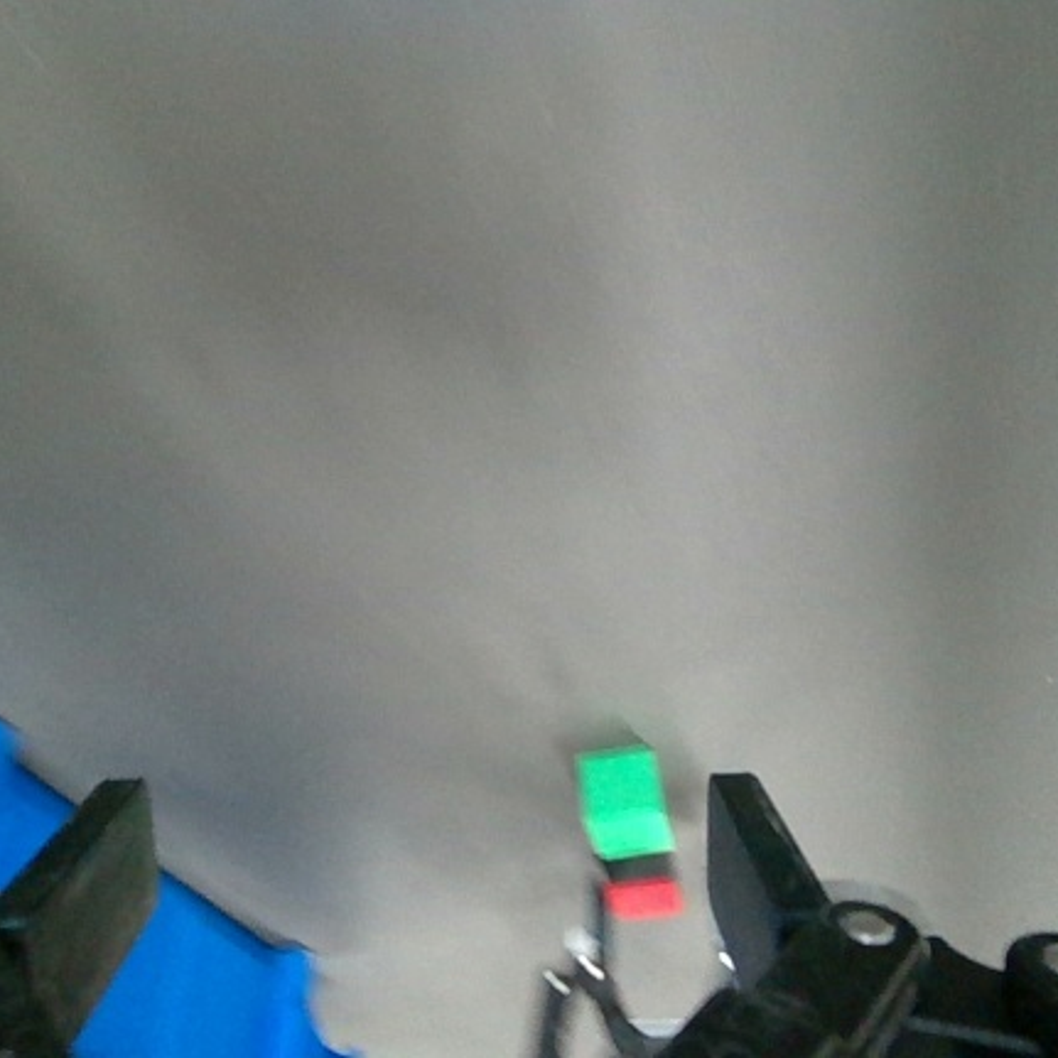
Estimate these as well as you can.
<question>Not the length, the width: how wide is the green cube in centimetres? Reply in plain English.</question>
<answer>To fit around the green cube, the fingers should spread 3.7 centimeters.</answer>
<question>What's the distance to the green cube from the camera position in centimetres? Reply in plain English.</question>
<answer>The camera is separated from the green cube by 43.1 centimeters.</answer>
